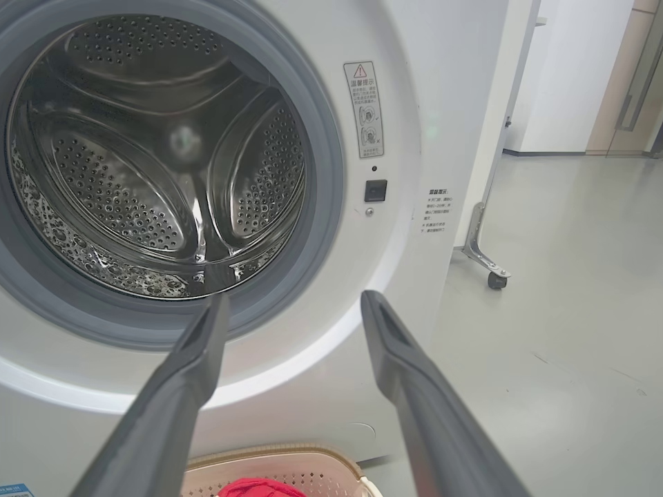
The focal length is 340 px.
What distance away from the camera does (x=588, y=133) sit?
303.1 cm

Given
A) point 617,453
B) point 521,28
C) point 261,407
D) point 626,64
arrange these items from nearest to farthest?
point 261,407 → point 617,453 → point 521,28 → point 626,64

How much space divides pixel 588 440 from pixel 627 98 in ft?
11.325

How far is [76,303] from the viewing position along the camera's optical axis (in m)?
0.279

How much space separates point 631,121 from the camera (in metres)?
3.111

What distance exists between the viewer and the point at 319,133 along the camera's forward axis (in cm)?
25.9

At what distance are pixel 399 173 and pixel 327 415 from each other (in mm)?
316

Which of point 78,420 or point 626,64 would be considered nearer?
point 78,420

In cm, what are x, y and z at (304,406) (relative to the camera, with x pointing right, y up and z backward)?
(-3.2, -19.3, -40.1)

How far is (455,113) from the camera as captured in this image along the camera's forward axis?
0.937ft

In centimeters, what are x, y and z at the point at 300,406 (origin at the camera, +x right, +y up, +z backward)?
(-3.7, -19.2, -39.9)

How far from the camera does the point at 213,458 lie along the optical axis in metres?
0.364

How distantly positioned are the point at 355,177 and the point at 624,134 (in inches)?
153.93

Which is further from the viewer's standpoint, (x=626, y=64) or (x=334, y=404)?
(x=626, y=64)

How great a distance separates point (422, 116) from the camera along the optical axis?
277mm

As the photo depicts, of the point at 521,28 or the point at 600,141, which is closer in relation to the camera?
the point at 521,28

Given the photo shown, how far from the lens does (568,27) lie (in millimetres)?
2567

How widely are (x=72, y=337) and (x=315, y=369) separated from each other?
0.804 ft

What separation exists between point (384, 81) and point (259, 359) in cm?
27.4

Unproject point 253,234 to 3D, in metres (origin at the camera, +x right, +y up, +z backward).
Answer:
(-0.155, 0.028, -0.668)

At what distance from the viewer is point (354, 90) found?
259mm

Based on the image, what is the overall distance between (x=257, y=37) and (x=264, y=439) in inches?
17.18

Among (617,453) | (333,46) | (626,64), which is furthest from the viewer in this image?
(626,64)
